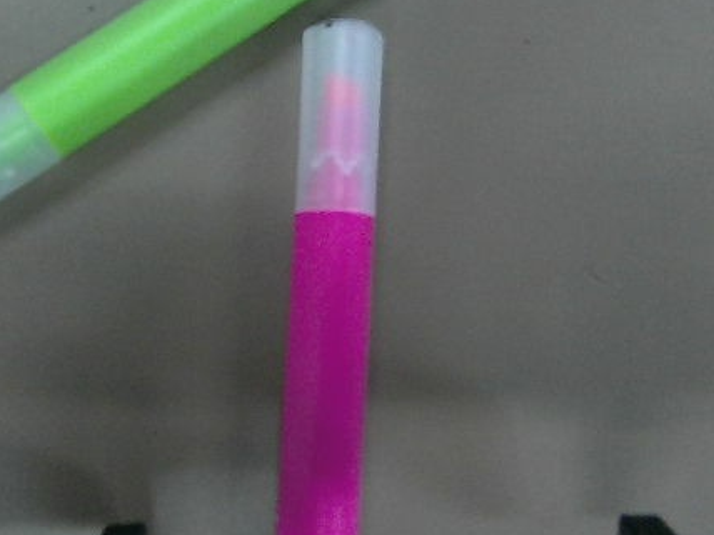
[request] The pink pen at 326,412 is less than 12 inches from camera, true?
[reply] Yes
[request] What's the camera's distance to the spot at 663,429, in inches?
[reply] 6.5
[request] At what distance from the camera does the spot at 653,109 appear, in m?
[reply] 0.168
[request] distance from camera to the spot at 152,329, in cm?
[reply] 14.5
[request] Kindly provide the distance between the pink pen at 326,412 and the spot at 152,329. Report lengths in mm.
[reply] 36
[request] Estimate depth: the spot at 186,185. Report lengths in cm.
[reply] 14.7
